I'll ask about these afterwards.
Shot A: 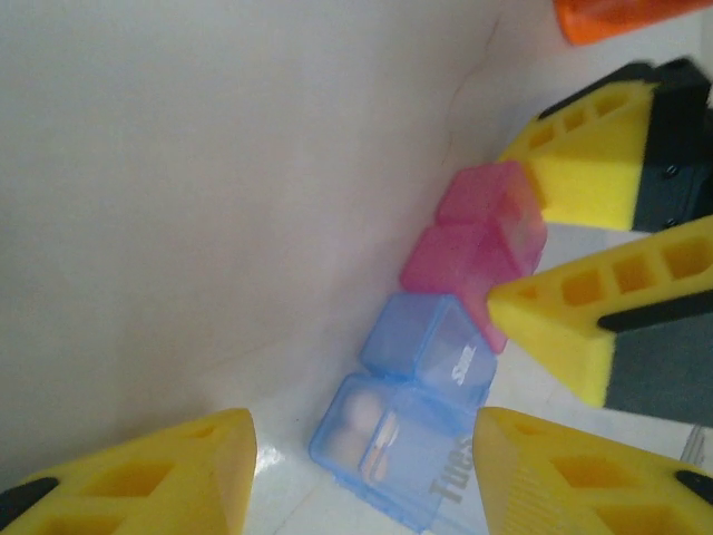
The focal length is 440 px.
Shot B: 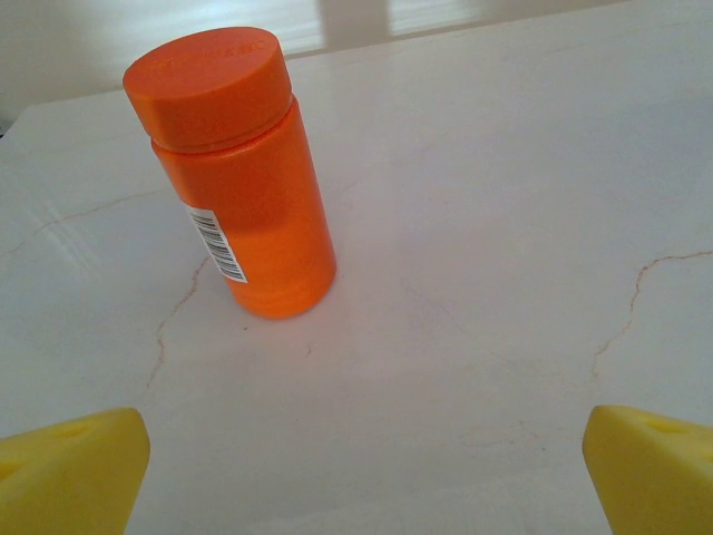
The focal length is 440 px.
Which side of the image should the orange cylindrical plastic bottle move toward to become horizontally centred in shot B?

right

